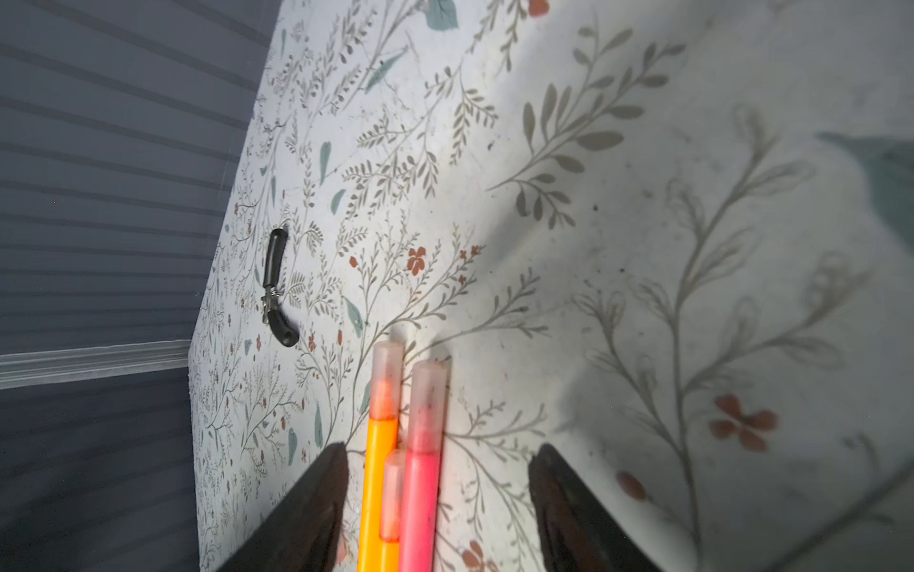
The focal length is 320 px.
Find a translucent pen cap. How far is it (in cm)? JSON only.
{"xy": [388, 350], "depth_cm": 16.3}
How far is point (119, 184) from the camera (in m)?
0.442
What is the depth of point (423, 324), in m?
0.158
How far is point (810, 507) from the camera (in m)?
0.068
